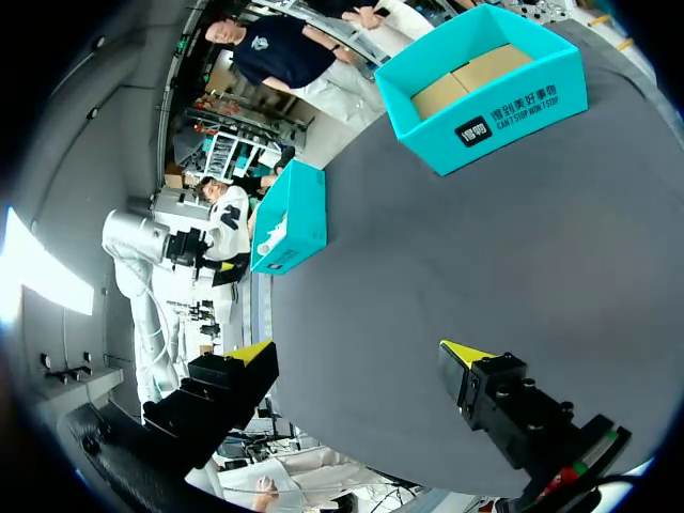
### What's the range from the camera to the point at (423,312) in meters?
0.40

### What's the range from the camera to the point at (298,398) in meters?
0.71

### What's the range from the camera to the point at (215,207) in meters?
0.58

### What's the range from the camera to the point at (296,107) in meters?
3.94

